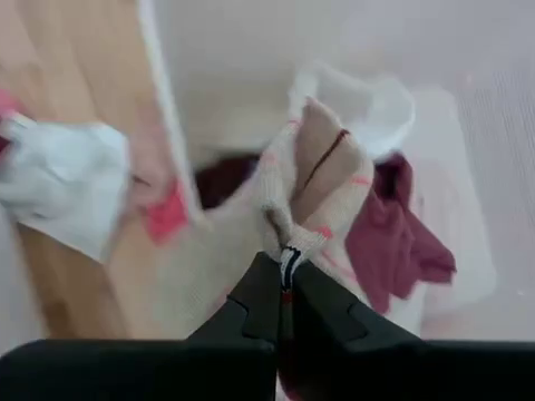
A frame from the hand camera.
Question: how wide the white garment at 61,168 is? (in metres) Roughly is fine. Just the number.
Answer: 0.12

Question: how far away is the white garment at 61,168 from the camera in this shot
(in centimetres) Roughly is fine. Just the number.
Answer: 36

